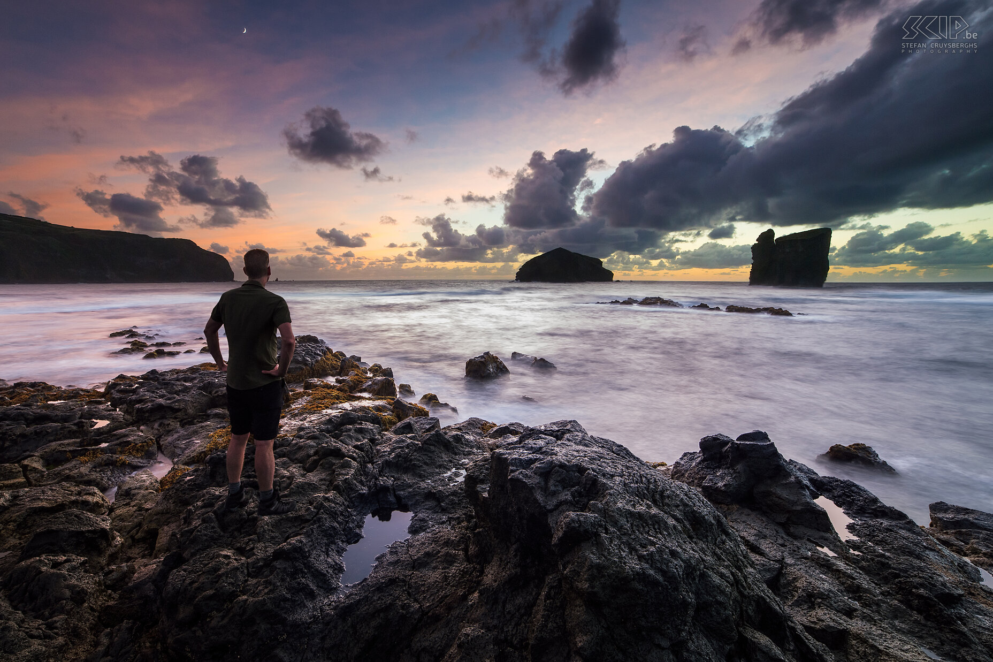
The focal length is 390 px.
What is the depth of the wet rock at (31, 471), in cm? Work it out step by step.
Opposite edges: (28, 457), (40, 481)
Real size ≈ 28.5 cm
Size in pixels = sqrt((40 - 28)^2 + (481 - 457)^2) = 27 px
Distance = focal length * real size / size in pixels = 390 * 28.5 / 27 = 411.7 cm
